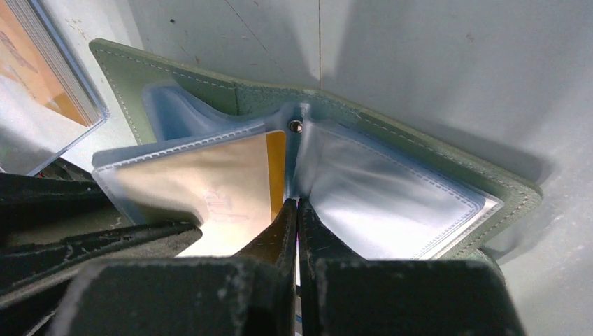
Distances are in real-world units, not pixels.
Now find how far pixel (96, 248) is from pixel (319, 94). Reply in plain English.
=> About 8.6 centimetres.
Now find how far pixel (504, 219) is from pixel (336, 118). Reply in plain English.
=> About 6.5 centimetres.
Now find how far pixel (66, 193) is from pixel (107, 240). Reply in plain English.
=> About 2.4 centimetres.
